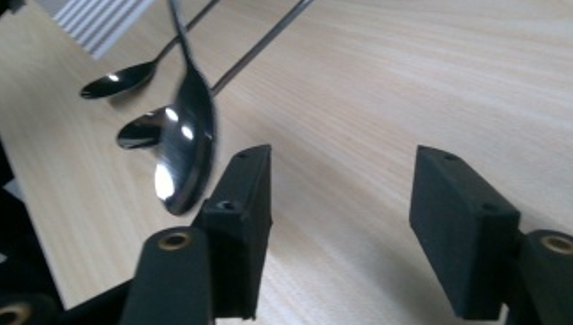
If I'm looking through this camera, how far away is the surface at (446, 212)?
1: 0.31 metres 2: 0.04 metres 3: 0.08 metres 4: 0.16 metres
Answer:
3: 0.08 metres
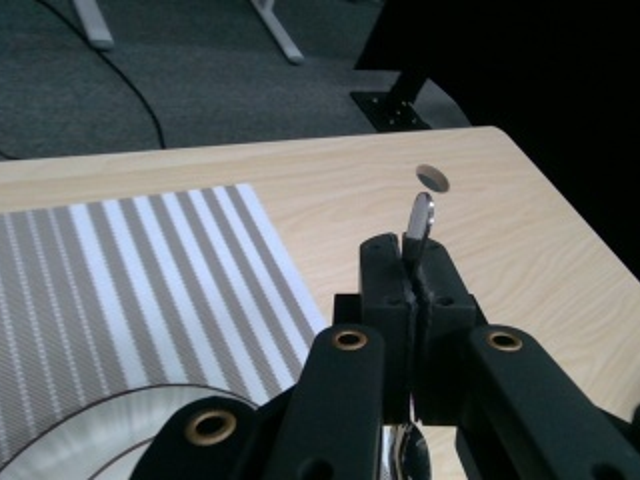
If I'm looking through this camera, how far away is the surface at (481, 335)?
1: 0.48 metres 2: 0.07 metres 3: 0.25 metres 4: 0.13 metres
Answer:
2: 0.07 metres
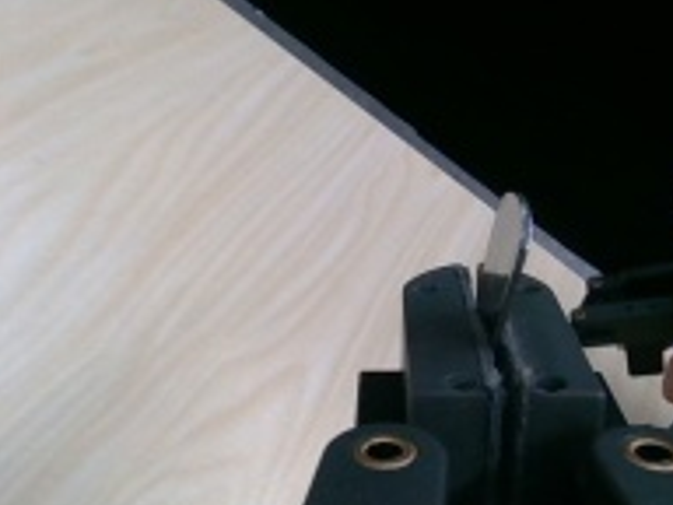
If I'm looking through this camera, how far away is the surface at (198, 236)?
1: 0.66 metres 2: 0.37 metres
Answer:
2: 0.37 metres
